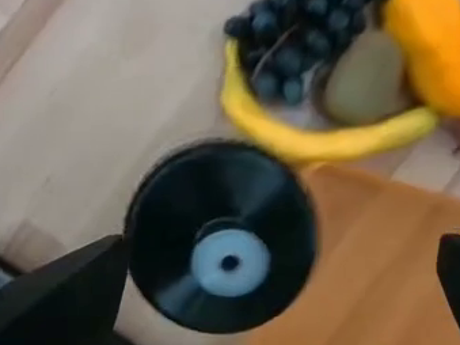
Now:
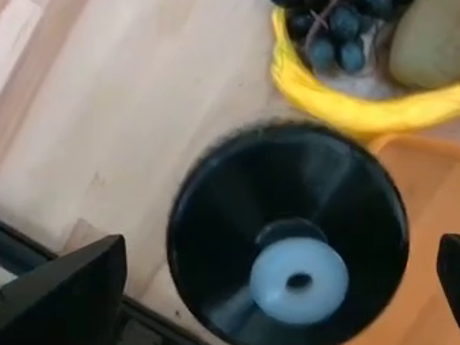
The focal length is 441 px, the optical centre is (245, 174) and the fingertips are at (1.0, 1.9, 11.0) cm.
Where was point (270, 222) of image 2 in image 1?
[210, 217]
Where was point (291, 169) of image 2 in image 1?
[231, 178]
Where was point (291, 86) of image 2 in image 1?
[237, 111]
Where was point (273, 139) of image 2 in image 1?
[218, 154]
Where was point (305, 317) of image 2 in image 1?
[235, 290]
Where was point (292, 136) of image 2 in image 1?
[233, 153]
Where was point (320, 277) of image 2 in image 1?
[248, 259]
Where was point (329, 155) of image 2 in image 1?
[259, 167]
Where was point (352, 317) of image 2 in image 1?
[273, 296]
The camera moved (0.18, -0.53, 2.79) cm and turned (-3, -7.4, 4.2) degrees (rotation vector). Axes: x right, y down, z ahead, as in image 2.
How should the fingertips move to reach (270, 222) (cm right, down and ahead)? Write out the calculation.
Same point in image 1: (210, 217)
Lens distortion: small
With the camera's turn undone = (210, 217) rotated by (3, 7.4, -4.2) degrees = (269, 194)
Shift in y = 194 - 222 = -28 px
Pixels from centre = 194 - 174 = 20 px
Depth = (focal length · move down - pixels from centre · move ahead) / shift = (441 · (-0.53) - 20 · 2.79) / (-28) = (-233.73 - 55.8) / (-28) = -289.53 / (-28) = 10.3 cm
Right of the camera = (x - centre x) · depth / focal length = (270 - 245) · 10.3 / 441 = 0.6 cm
Down from the camera = (y - centre y) · depth / focal length = (222 - 174) · 10.3 / 441 = 1.1 cm
From the fingertips = (right, down, depth) - fingertips = (0.6, 1.1, 10.3) - (1.0, 1.9, 11.0) = (-0.4, -0.8, -0.7) cm
Between the fingers? yes
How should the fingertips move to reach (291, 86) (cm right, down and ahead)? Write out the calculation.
Same point in image 1: (237, 111)
Lens distortion: small
With the camera's turn undone = (237, 111) rotated by (3, 7.4, -4.2) degrees = (289, 85)
Shift in x = 289 - 291 = -2 px, too small to triangulate
Estimated depth ≈ 28.9 cm
Right of the camera = (x - centre x) · depth / focal length = (291 - 245) · 28.9 / 441 = 3.0 cm
Down from the camera = (y - centre y) · depth / focal length = (86 - 174) · 28.9 / 441 = -5.8 cm
From the fingertips = (right, down, depth) - fingertips = (3.0, -5.8, 28.9) - (1.0, 1.9, 11.0) = (2.0, -7.7, 17.9) cm
Between the fingers? no
